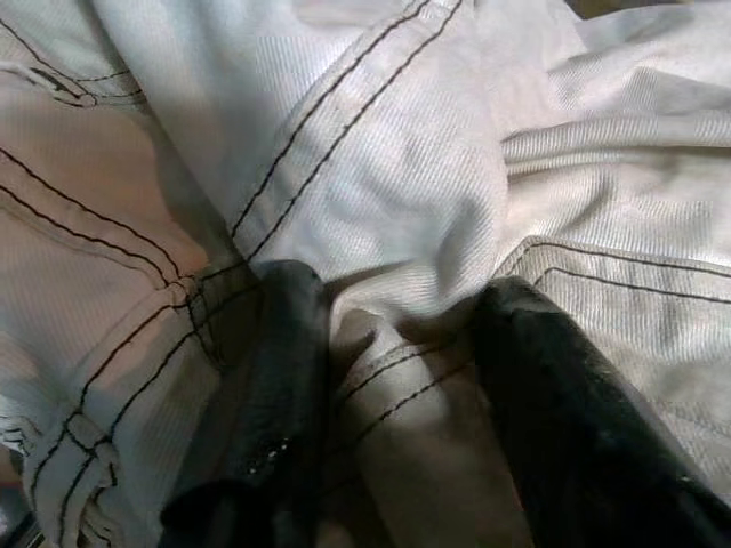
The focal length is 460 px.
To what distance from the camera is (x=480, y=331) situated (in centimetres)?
8.8

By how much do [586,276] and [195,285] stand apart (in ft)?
0.27

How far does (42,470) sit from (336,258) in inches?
2.49

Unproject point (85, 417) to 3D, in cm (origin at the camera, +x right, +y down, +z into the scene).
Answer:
(-4.7, 2.5, 7.7)

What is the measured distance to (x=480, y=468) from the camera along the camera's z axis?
7.5cm

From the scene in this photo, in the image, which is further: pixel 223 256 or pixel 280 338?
pixel 223 256

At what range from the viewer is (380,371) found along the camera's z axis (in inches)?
3.15

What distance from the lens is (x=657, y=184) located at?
0.11 meters

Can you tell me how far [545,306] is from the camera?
78 millimetres

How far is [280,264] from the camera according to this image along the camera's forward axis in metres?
0.09

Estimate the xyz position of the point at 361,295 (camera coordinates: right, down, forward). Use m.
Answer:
(-0.001, 0.005, 0.091)

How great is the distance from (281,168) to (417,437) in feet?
0.17

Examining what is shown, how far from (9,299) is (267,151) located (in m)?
0.05

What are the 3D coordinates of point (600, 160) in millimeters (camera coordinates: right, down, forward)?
(55, -25, 108)

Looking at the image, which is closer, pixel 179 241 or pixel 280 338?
pixel 280 338

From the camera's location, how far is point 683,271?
9.8 cm

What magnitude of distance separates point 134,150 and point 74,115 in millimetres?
14

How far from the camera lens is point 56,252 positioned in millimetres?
87

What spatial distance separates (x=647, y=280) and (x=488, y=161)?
0.04m

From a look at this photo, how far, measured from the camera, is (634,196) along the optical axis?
10.5 centimetres
